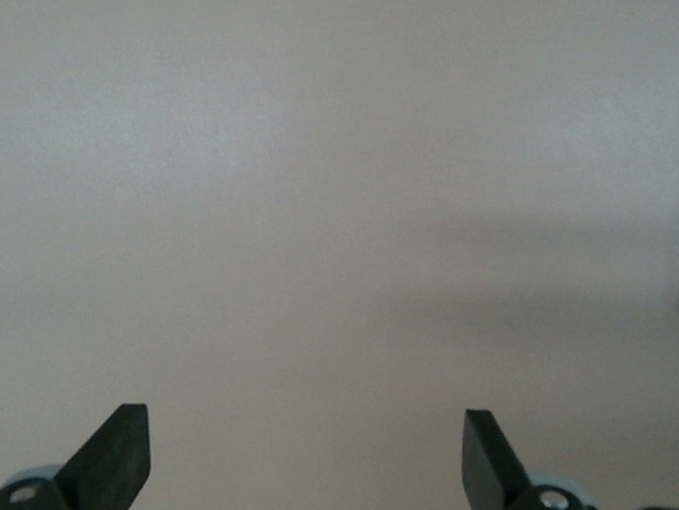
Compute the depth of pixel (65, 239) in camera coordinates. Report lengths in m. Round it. about 0.57 m
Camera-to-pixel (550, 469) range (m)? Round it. about 0.61 m
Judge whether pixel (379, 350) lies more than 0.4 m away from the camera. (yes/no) yes
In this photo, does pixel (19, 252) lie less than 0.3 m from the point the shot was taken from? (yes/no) no
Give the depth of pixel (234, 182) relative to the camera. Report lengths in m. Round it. about 0.56 m
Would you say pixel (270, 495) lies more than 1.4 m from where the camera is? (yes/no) no
